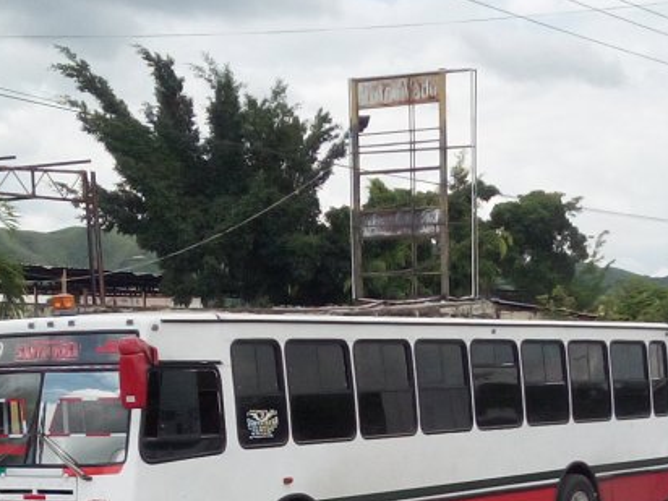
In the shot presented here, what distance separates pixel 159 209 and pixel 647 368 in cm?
1812

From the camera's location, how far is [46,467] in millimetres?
11733

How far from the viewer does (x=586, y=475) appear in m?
17.5

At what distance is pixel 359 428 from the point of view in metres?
14.0

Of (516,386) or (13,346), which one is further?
(516,386)

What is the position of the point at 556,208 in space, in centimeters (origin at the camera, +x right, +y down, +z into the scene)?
(818, -154, 5332)

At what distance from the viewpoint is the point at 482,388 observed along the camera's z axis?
52.0 ft

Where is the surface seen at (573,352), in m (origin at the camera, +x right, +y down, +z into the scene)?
(2.89, 1.24, 17.51)

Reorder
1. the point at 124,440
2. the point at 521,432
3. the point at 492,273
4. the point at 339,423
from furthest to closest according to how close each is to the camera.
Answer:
1. the point at 492,273
2. the point at 521,432
3. the point at 339,423
4. the point at 124,440

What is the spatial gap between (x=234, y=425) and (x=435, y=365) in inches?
134

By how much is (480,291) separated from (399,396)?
25.4m

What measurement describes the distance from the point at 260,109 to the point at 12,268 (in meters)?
19.0

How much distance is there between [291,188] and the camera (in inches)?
1430

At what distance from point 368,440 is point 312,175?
74.6ft

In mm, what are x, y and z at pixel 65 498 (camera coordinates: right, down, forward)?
(-2172, 2008, 11582)

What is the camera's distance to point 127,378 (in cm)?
1101

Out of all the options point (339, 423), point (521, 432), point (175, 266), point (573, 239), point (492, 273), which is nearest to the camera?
point (339, 423)

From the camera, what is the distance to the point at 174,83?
121 feet

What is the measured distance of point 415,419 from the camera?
583 inches

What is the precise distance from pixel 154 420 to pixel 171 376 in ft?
1.37

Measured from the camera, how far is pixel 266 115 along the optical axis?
36338 millimetres

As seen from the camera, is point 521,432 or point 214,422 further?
point 521,432

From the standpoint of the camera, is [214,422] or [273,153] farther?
[273,153]
